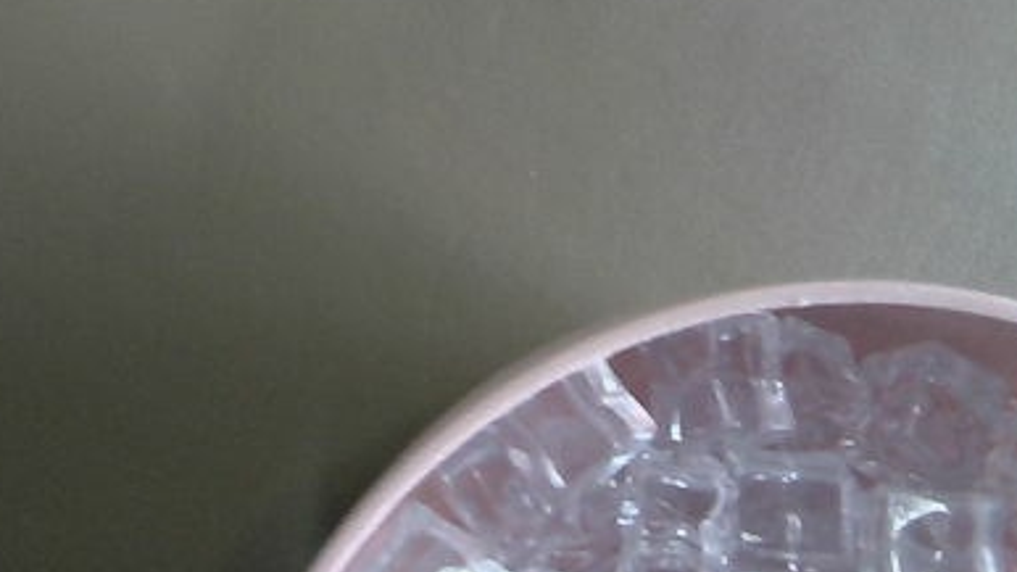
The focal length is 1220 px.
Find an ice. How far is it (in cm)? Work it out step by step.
Pixel: (936, 407)
Endpoints: (935, 343), (935, 486)
Size in pixels = 486 − 343 = 143 px
True size ≈ 2.7 cm
Depth = focal length × true size ÷ size in pixels = 1220 × 2.7 ÷ 143 = 23.0 cm
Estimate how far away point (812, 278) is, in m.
0.292
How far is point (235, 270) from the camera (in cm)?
28.2
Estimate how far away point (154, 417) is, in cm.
28.2
